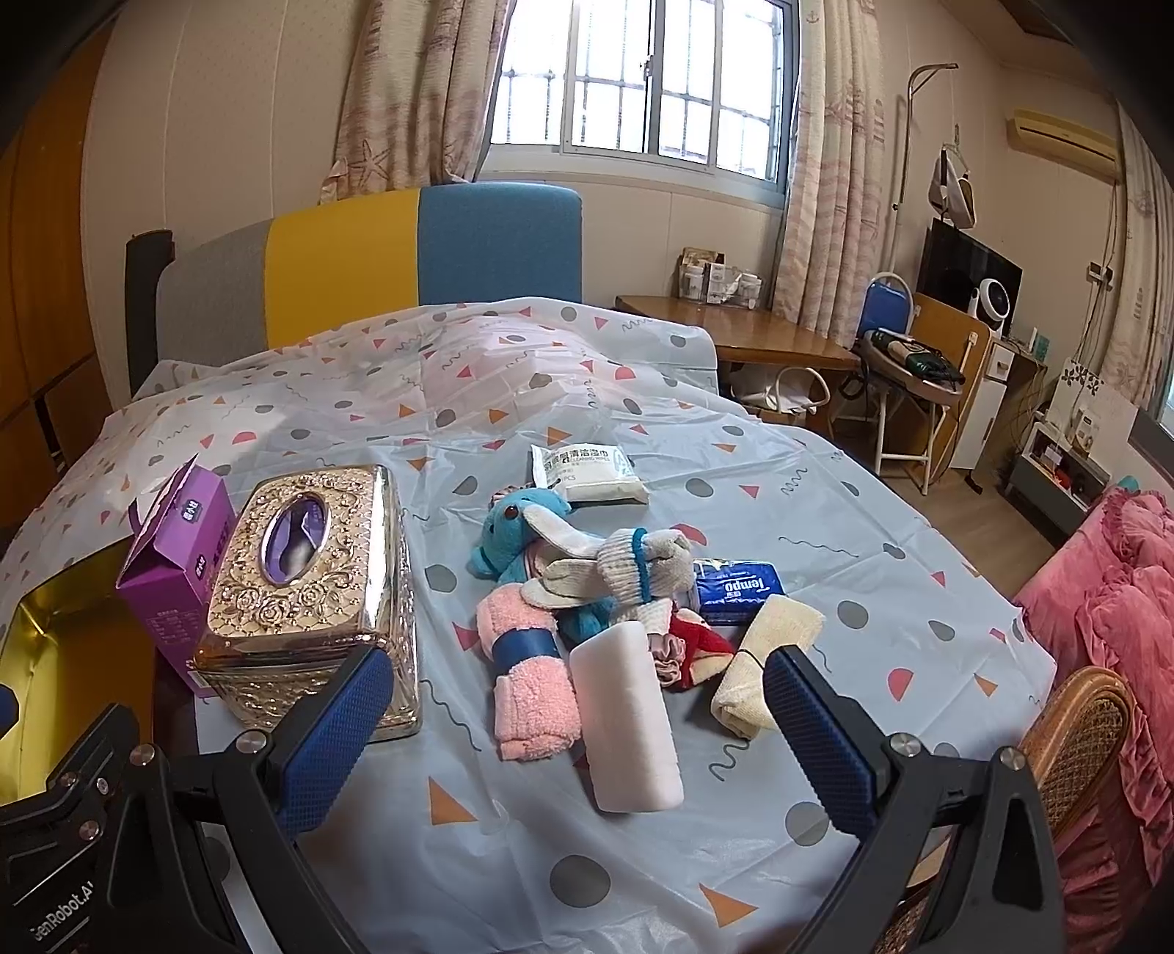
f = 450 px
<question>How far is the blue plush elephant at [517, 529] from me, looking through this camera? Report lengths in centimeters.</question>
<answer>About 33.2 cm.</answer>
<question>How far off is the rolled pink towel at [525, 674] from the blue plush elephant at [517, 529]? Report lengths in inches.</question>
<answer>About 4.6 in.</answer>
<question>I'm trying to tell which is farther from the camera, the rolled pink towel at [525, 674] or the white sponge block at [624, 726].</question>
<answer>The rolled pink towel.</answer>
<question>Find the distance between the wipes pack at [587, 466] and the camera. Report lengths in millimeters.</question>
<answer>About 445 mm.</answer>
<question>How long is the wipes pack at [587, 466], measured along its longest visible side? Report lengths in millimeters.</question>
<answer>About 103 mm.</answer>
